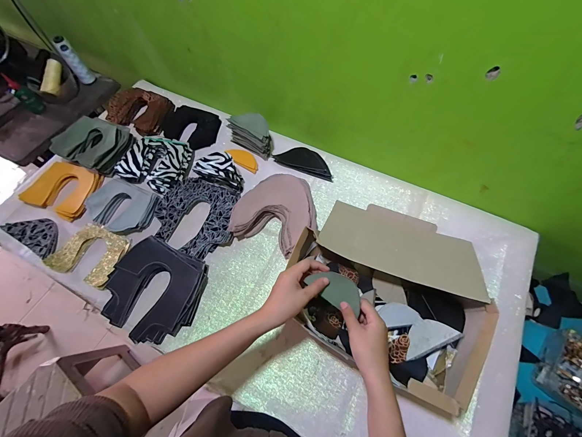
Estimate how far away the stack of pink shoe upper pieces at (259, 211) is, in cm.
63.7
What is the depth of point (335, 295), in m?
0.425
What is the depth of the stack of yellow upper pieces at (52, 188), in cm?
69.0
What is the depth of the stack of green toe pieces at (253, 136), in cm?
72.5
